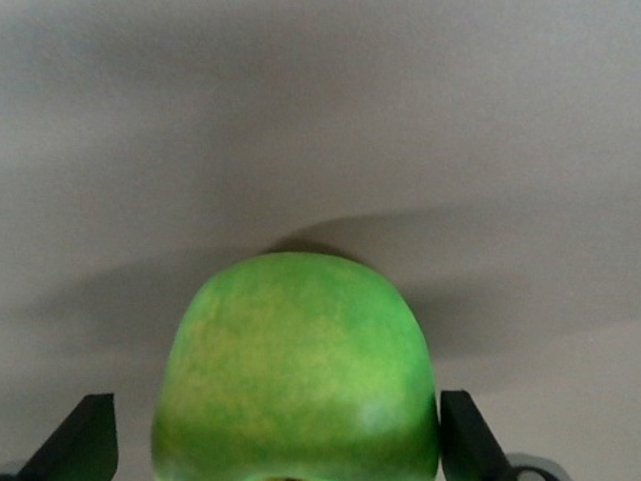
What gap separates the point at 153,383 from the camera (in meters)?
0.207

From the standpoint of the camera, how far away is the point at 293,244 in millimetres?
174

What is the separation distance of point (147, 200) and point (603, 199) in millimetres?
137

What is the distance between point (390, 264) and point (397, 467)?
0.211 ft

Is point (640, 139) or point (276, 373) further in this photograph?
point (640, 139)

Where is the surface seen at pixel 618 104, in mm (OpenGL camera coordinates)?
(81, 37, -148)

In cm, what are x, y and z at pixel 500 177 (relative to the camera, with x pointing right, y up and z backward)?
(5.2, 1.8, -16.1)

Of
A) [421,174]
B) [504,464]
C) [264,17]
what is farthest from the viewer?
[421,174]

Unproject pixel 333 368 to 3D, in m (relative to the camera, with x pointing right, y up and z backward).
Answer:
(0.003, -0.029, -0.129)

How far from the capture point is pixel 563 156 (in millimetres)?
157

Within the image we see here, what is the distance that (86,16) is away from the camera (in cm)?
13.8

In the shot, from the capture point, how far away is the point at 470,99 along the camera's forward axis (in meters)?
0.148

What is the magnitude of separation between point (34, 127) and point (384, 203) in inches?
4.09

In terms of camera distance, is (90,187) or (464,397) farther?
(90,187)

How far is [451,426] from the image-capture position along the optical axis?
5.40 inches

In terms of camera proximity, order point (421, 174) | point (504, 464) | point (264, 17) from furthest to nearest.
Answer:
1. point (421, 174)
2. point (264, 17)
3. point (504, 464)

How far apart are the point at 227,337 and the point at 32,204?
0.270 ft

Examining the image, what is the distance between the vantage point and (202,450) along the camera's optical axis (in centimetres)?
12.8

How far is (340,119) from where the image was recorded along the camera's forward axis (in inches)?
6.00

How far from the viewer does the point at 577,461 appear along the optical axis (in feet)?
0.741

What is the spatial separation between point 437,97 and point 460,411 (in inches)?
3.20

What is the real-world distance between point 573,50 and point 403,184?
2.26 inches

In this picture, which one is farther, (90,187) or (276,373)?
(90,187)
